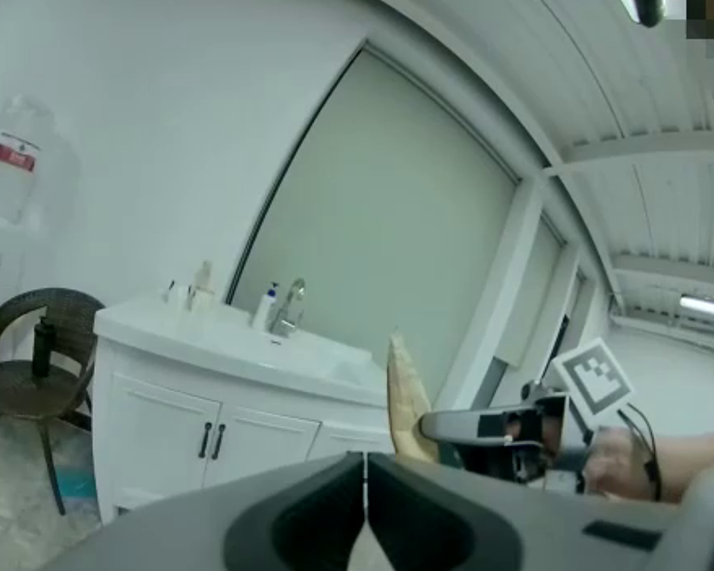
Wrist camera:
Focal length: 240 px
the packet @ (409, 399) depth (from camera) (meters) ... 0.21
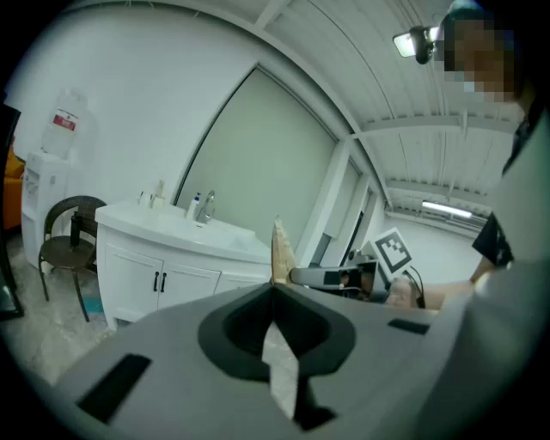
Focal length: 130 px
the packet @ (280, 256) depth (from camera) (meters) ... 0.21
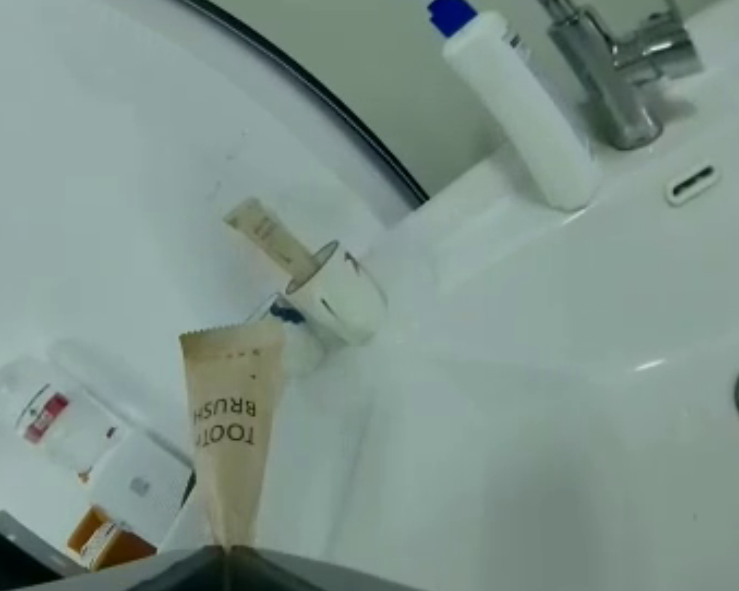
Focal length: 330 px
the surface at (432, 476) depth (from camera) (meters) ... 0.23
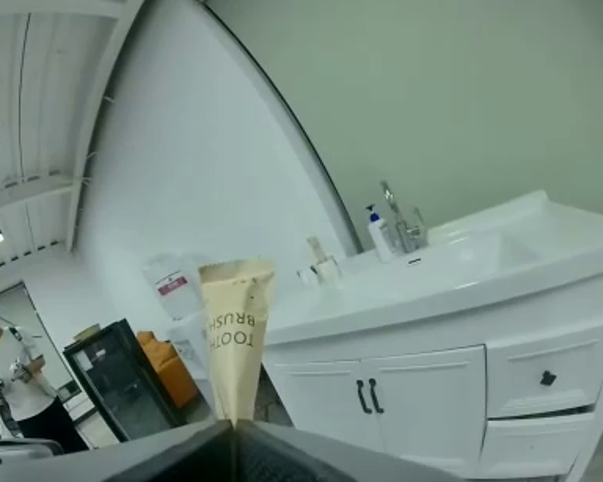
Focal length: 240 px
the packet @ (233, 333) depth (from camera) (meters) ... 0.11
